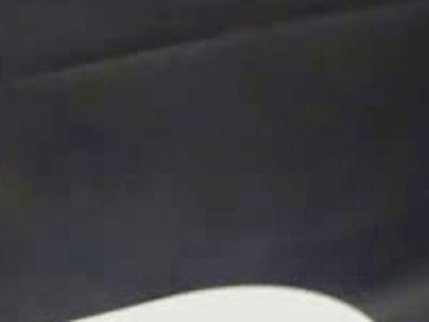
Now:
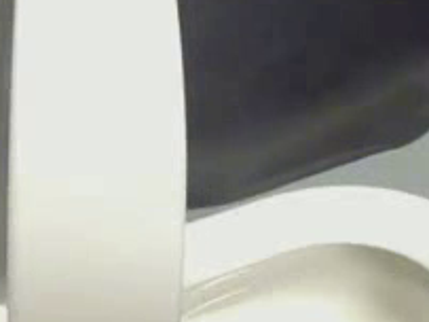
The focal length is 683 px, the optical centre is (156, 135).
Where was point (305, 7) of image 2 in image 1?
[357, 179]
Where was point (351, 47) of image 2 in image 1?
[412, 223]
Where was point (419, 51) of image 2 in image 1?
out of view
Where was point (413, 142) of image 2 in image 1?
out of view
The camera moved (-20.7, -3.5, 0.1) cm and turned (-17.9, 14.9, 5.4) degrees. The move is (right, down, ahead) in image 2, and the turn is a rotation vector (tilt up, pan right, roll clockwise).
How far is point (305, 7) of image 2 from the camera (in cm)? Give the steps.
Match in image 1: (357, 179)
Lens distortion: too large to triangulate
Depth ≈ 105.5 cm
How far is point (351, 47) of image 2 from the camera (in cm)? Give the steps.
Match in image 1: (412, 223)
Lens distortion: too large to triangulate
Depth ≈ 115.1 cm
